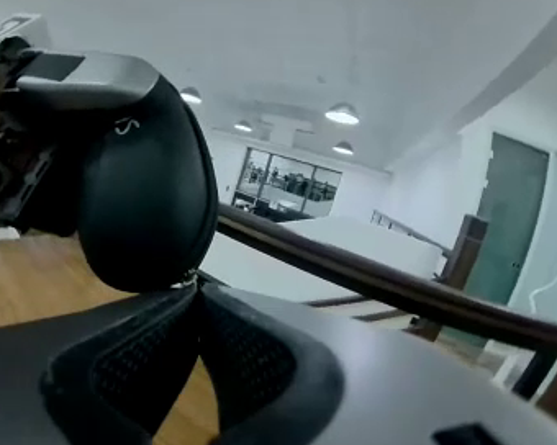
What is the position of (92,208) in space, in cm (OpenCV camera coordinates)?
(-7.7, -0.3, 8.6)

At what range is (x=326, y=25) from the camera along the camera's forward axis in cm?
285.2

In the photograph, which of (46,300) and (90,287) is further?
(90,287)

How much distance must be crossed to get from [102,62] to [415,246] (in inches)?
89.84

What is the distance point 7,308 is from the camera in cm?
31.4

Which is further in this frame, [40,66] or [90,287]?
[90,287]

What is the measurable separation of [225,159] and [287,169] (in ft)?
6.131

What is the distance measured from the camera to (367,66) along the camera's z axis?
3.616 metres

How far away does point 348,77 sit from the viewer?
4079mm

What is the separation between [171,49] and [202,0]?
1.747 metres

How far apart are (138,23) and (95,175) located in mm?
5031

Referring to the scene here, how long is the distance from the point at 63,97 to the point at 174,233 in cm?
8.4

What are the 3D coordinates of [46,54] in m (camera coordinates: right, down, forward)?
(-0.118, -0.085, 0.072)

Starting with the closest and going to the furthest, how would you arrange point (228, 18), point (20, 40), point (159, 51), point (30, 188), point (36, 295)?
point (20, 40)
point (30, 188)
point (36, 295)
point (228, 18)
point (159, 51)

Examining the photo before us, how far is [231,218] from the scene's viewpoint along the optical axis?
65.4 cm

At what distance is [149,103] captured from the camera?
0.284ft

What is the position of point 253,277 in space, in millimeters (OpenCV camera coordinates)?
(-196, 450, 2070)

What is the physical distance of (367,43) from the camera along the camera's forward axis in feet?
10.070

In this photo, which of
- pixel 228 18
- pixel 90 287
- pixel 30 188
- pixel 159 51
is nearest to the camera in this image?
pixel 30 188

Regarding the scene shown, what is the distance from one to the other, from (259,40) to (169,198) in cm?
440.1

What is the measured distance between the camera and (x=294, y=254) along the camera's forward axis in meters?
0.624

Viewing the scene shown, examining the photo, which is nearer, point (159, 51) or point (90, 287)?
point (90, 287)

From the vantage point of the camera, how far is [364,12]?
2.486 m
